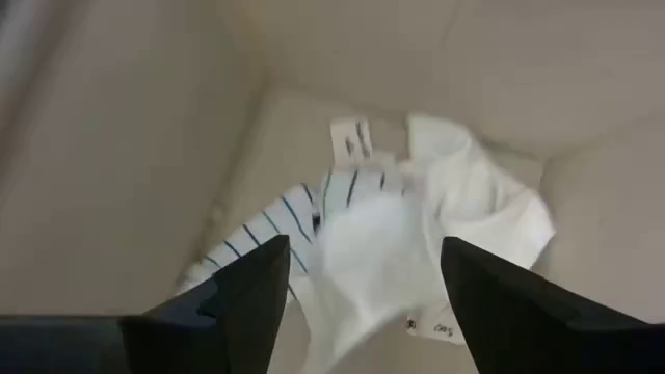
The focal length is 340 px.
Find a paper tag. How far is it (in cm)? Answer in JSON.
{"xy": [349, 129], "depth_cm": 30.8}
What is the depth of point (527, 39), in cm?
18.2
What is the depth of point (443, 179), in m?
0.28
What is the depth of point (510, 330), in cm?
7.0
